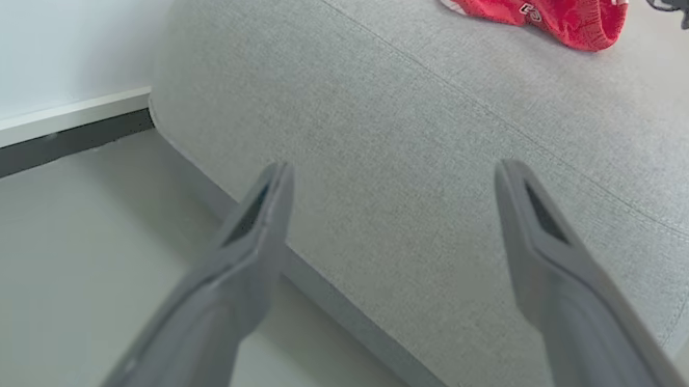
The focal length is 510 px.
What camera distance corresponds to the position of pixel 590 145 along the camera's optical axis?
361 millimetres

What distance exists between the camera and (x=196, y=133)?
50.9 cm

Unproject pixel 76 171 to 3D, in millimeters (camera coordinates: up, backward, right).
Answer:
(26, -596, -302)

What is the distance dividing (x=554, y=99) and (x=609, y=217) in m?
0.100

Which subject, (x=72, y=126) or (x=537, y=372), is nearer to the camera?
(x=537, y=372)

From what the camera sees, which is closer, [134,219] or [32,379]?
[32,379]

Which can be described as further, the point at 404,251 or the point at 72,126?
the point at 72,126

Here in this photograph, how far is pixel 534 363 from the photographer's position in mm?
382

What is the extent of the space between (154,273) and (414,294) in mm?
269

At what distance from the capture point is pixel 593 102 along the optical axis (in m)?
0.392

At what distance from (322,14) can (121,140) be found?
36.3cm

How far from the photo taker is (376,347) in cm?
48.9

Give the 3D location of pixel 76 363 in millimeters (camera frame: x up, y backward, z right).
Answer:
(-137, -448, -218)

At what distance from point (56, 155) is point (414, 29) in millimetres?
436

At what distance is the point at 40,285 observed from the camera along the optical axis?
0.486m

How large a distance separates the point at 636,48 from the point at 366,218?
0.355 m

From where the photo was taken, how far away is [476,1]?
418 mm

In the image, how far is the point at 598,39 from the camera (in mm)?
431

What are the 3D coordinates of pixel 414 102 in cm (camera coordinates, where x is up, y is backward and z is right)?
(7.0, -38.4, 5.3)

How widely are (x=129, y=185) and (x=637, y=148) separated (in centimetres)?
52.7

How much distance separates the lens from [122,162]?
2.068ft
